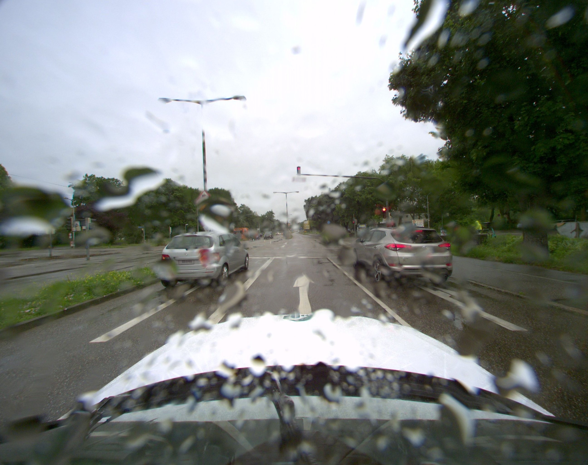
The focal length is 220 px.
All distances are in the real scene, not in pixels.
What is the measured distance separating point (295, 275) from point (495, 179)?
863 centimetres

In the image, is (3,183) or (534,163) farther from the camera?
(3,183)

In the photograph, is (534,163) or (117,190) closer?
(534,163)

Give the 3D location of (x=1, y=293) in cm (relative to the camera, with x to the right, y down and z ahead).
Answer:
(-620, 128, 460)

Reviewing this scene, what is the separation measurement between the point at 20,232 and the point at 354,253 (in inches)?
2515

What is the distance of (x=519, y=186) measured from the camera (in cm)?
815

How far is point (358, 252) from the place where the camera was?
845 cm

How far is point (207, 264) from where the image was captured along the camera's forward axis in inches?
238

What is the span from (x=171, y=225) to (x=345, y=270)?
2345 inches

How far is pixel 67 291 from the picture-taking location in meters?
5.16

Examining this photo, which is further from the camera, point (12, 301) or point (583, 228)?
point (583, 228)

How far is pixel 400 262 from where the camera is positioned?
18.5ft

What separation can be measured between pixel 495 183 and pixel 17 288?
14.7m

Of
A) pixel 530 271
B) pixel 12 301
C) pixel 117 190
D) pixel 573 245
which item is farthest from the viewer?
pixel 117 190

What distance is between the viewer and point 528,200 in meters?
8.13

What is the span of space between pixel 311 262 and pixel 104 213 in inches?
2279

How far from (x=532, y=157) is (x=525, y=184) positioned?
2.21 meters

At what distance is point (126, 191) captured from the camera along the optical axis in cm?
7079

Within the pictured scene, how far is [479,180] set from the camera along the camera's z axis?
975 cm

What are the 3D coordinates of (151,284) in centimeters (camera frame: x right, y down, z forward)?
(-461, 166, 693)

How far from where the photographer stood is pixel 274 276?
7.56 metres

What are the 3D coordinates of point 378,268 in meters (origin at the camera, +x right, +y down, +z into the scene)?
(2.18, 1.00, 5.96)

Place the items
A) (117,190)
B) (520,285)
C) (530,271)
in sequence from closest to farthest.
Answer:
(520,285) → (530,271) → (117,190)
